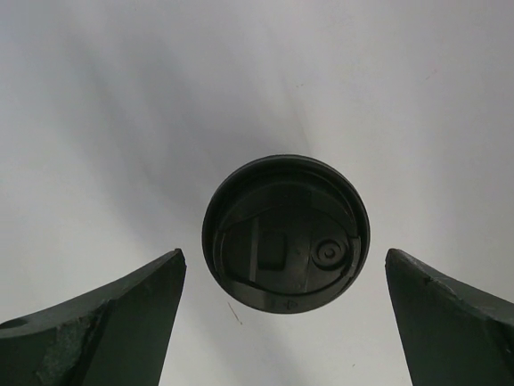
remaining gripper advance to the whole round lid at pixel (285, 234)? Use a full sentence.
Counting only the direction the gripper points, the whole round lid at pixel (285, 234) is ahead of the jaw tips by 1.5 cm.
